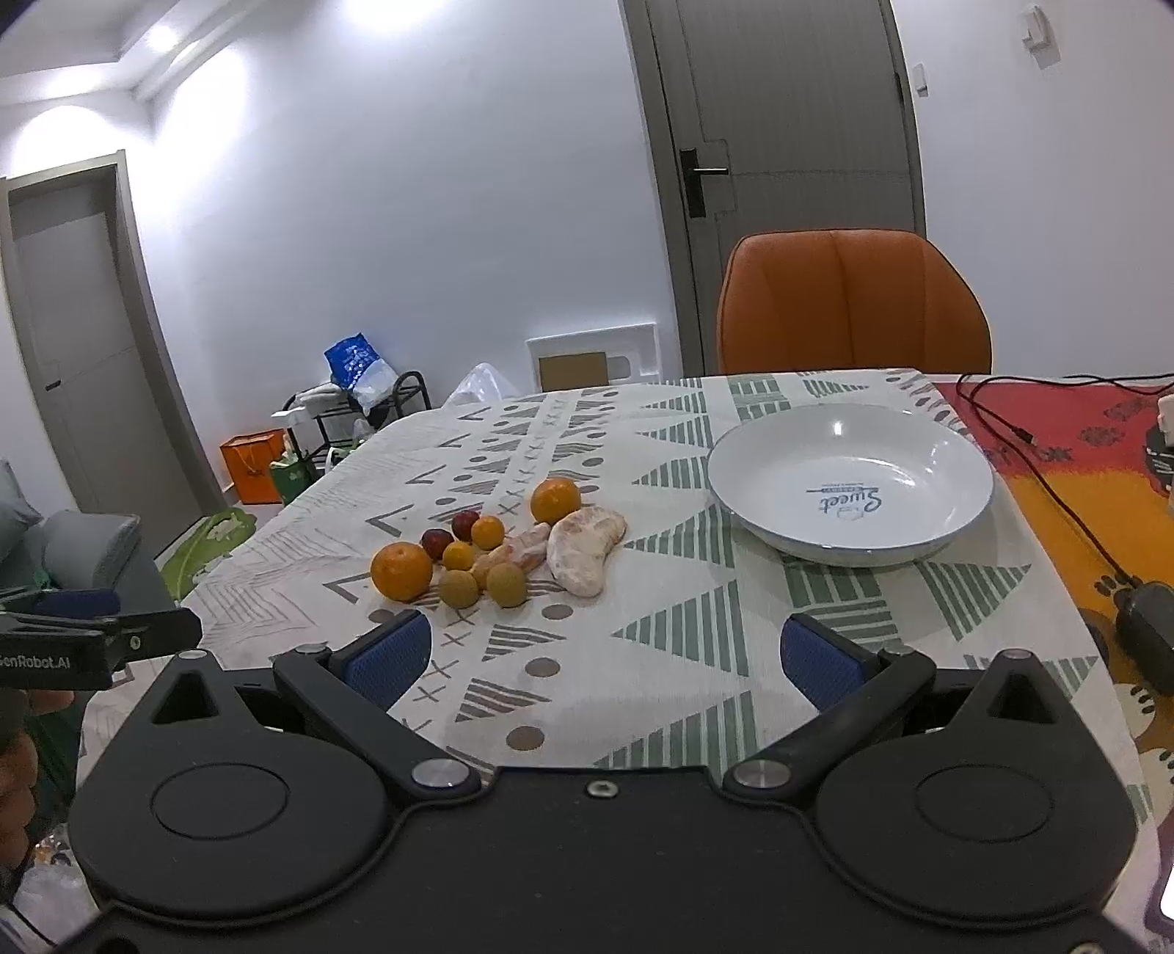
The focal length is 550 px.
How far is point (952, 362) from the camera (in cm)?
73.4
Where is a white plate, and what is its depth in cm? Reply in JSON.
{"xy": [841, 485], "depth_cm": 37.6}
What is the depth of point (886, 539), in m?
0.313
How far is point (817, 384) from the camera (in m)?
0.569
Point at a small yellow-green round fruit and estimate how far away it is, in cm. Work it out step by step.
Position in the image: (507, 581)
Endpoints: (505, 563), (507, 607)
Size in pixels = √((507 - 505)² + (607 - 563)²) = 44 px
Physical size ≈ 2.8 cm
Depth = focal length · physical size / size in pixels = 550 · 2.8 / 44 = 35.0 cm
